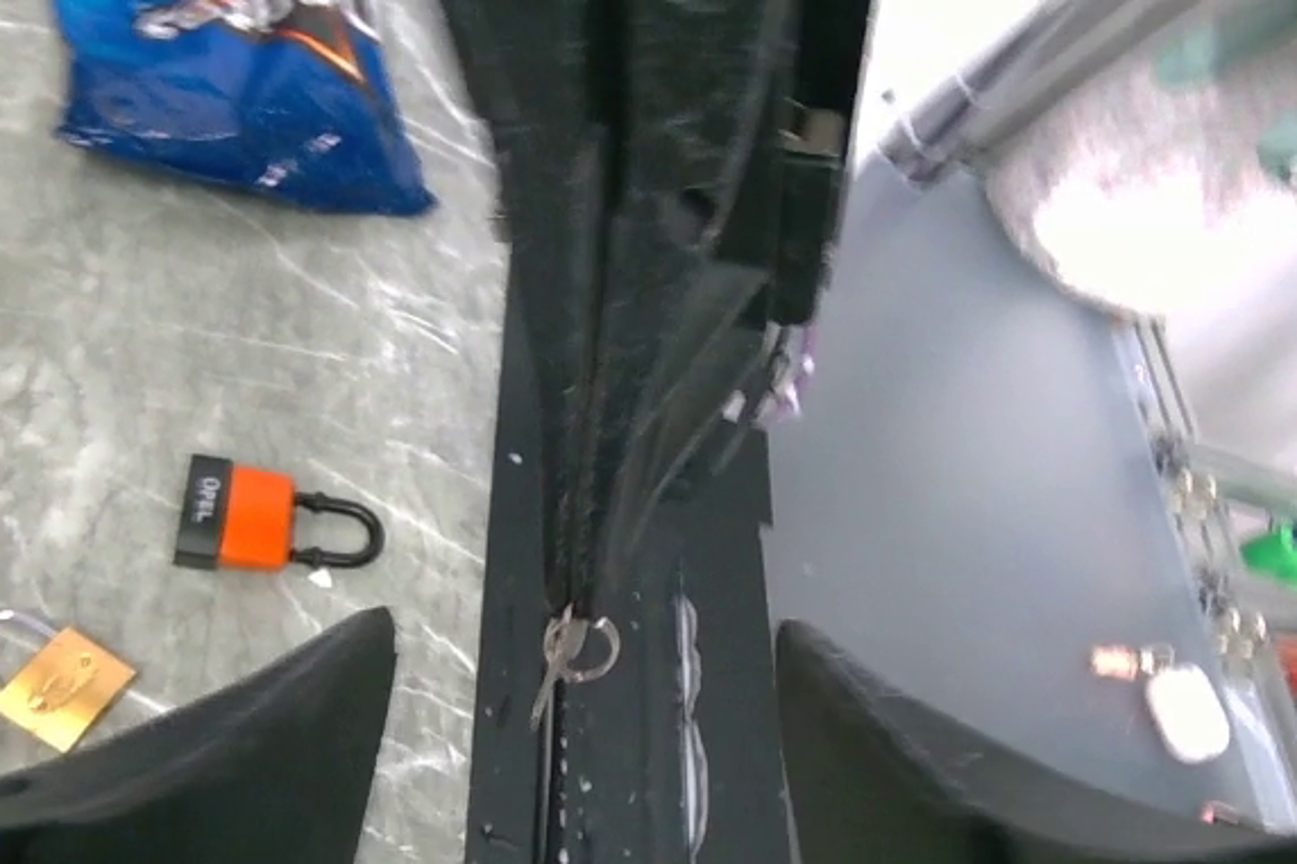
The physical length of the orange-red padlock at (236, 524) comes to roughly 8 cm.
The real-world width of the orange-red padlock at (236, 524) is close to 4 cm.
From the viewpoint of this photo, the brass padlock at (69, 683) is 32 cm away.
